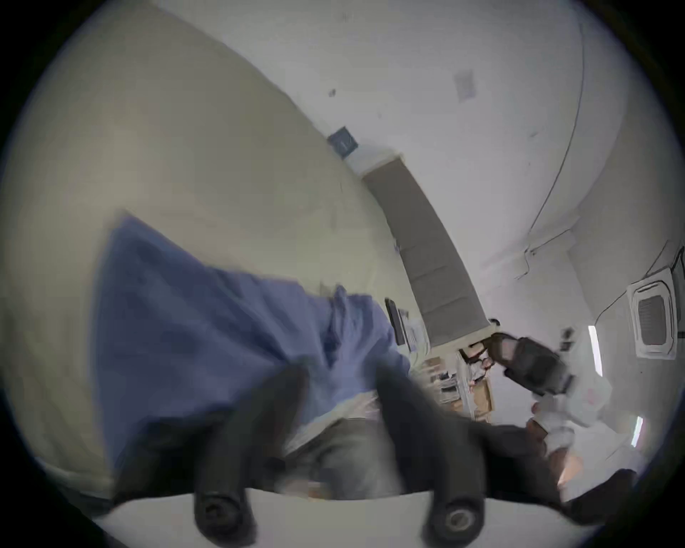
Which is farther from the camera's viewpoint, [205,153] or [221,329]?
[205,153]

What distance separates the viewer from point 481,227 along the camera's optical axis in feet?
7.95

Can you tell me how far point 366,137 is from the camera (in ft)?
3.51

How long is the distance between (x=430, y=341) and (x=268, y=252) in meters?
0.81

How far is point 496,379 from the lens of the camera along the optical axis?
10.525 feet

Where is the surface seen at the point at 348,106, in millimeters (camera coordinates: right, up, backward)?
(28, 920, -859)

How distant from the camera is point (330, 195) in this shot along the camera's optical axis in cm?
52.7

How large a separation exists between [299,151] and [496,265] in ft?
17.58

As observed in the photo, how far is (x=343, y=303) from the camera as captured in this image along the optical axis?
28.7 cm

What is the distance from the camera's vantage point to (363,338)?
0.30 m

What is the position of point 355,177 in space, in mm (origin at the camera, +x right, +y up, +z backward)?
(73, 552, -1061)

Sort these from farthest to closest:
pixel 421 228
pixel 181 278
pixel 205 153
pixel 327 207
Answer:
pixel 421 228 → pixel 327 207 → pixel 205 153 → pixel 181 278

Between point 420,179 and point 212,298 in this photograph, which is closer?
point 212,298

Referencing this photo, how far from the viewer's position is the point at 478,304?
750 mm

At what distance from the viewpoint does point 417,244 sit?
0.95m

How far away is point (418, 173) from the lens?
1.42 m

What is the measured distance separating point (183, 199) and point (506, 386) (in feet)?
17.71

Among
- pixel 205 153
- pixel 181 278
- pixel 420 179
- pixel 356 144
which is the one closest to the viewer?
pixel 181 278

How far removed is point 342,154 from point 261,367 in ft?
4.33

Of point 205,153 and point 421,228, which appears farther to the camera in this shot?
point 421,228

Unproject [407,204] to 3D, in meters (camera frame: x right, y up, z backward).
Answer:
(0.358, 0.389, -1.036)

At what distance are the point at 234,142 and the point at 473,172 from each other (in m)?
1.98

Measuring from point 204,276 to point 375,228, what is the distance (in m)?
0.74
